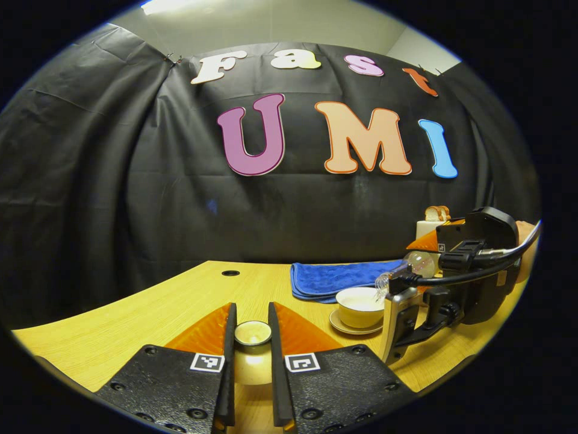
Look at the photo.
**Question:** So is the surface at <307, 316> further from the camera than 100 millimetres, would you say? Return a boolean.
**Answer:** true

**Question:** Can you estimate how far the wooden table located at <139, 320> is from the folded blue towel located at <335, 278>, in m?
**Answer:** It's about 0.403 metres.

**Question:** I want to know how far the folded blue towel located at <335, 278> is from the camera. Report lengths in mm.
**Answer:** I'd say 418 millimetres.

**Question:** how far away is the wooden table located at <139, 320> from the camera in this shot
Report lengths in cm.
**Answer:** About 18.4 centimetres from the camera.

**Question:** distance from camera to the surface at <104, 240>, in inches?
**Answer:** Maybe 14.6 inches.

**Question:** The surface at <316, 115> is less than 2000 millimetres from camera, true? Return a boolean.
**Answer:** true

